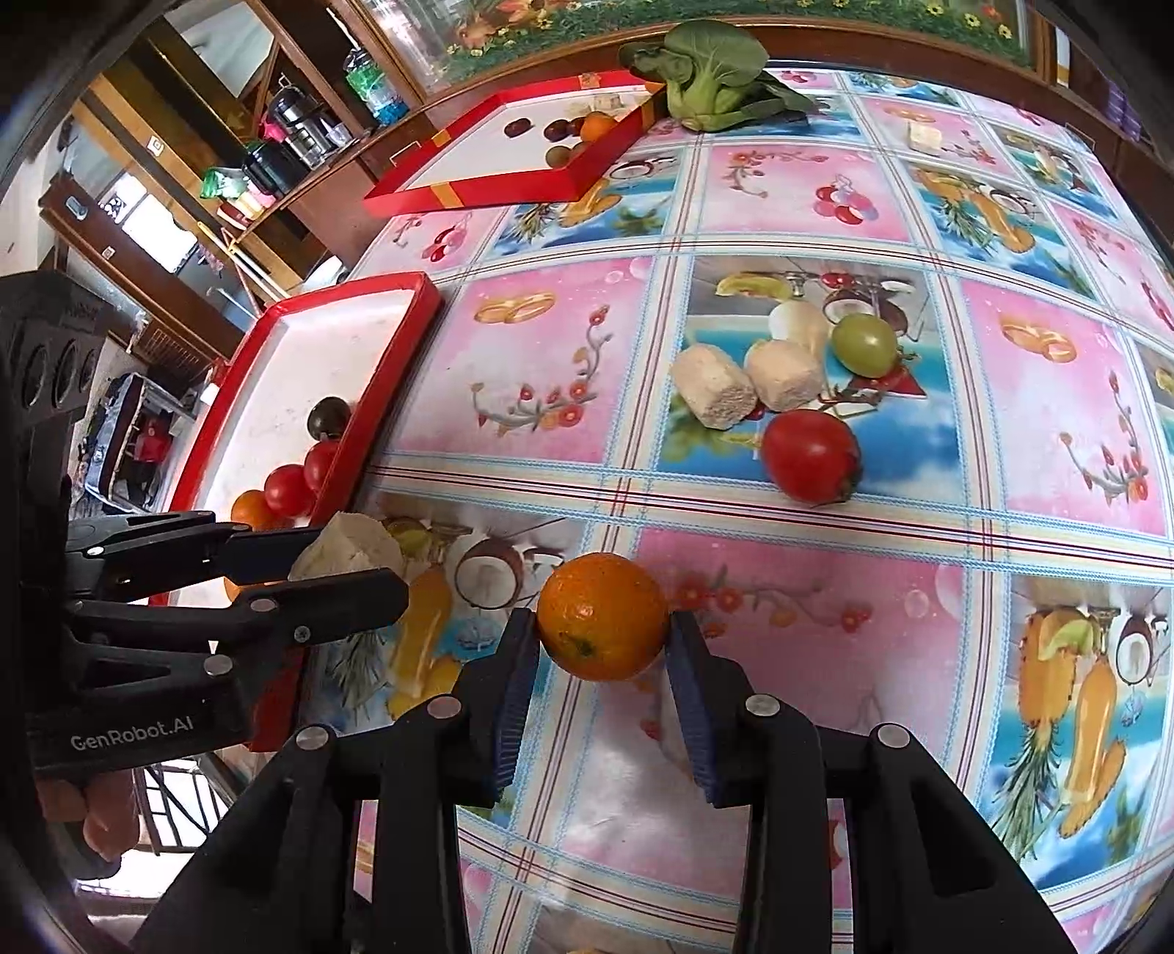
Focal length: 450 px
Query: To drag a selection box from the center of the red tomato @ (808, 448) to the center of the orange @ (601, 610) in top-origin pixel coordinates, would the y displacement be positive or negative?
Result: Positive
Query: If a tool must reach the orange @ (601, 610) from the side not facing the green fruit @ (866, 346), is that left or right, from the camera's view?
Result: Left
Query: Which side of the image, right or left, is farther from the red tomato @ (808, 448)?
Result: Left
Query: If a marble started at the green fruit @ (866, 346) and rolled straight toward the right edge of the photo, would it cross the photo's centre line?
Result: No
Query: If the orange @ (601, 610) is tapped gently on its left side as the camera sees it, so it shifts a bit, are the red tomato @ (808, 448) and the orange @ (601, 610) further apart or closer together afterwards?
Result: Closer together
